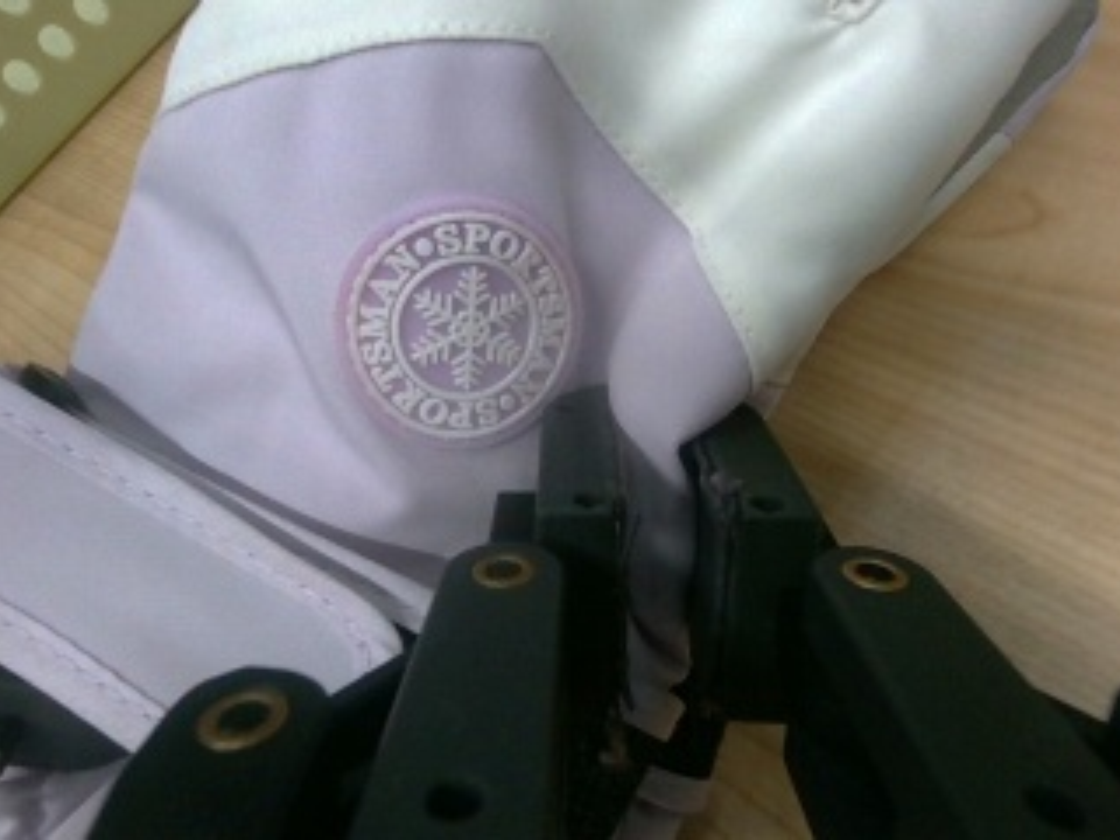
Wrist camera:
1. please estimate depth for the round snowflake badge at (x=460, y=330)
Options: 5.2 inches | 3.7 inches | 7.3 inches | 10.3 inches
3.7 inches
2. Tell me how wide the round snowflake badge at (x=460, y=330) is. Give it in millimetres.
27 millimetres
